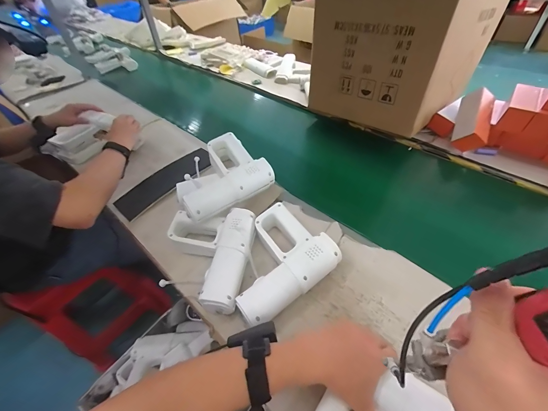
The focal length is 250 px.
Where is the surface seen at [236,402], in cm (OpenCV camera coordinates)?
(-4.4, 23.3, 30.1)

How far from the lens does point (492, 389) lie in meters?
0.146

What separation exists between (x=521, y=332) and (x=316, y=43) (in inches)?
32.89

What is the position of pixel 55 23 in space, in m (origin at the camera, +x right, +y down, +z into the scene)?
(-1.614, -1.346, 1.878)

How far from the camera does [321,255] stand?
47.0 cm

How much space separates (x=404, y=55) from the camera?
0.636 meters

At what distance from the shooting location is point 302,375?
1.075 feet

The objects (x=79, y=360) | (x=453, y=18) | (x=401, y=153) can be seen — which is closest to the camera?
(x=453, y=18)

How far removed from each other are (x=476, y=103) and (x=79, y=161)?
1216 millimetres

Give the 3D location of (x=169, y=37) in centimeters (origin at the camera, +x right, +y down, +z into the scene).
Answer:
(-71.0, -114.0, 172.9)

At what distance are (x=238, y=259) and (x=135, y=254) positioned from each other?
0.623 m

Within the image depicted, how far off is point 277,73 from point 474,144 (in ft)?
2.796

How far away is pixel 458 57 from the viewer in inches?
27.16

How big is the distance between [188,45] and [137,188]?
135.2 centimetres

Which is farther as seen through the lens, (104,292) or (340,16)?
(104,292)

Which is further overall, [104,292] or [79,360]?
[104,292]

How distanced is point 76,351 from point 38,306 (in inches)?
12.32

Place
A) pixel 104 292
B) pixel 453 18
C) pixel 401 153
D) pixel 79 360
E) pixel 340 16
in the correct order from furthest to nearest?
1. pixel 104 292
2. pixel 79 360
3. pixel 401 153
4. pixel 340 16
5. pixel 453 18

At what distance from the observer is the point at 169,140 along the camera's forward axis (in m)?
0.872

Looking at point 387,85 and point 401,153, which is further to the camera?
point 401,153

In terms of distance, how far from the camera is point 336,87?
801 millimetres

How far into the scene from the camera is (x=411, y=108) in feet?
2.240

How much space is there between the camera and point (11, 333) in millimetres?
960
